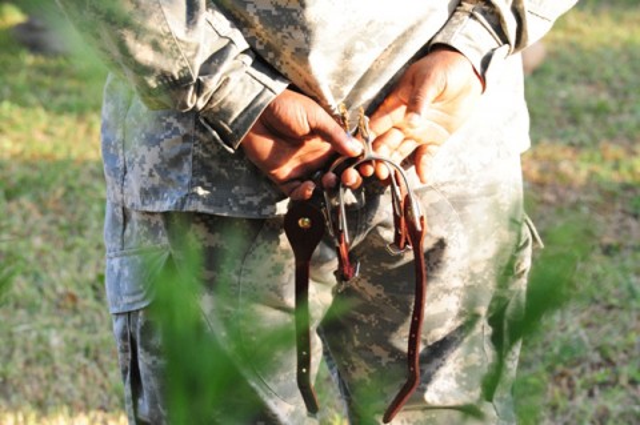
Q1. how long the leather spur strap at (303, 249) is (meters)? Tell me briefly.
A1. Roughly 0.23 metres.

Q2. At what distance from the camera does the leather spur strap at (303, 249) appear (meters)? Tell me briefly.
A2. 1.79 metres, roughly.

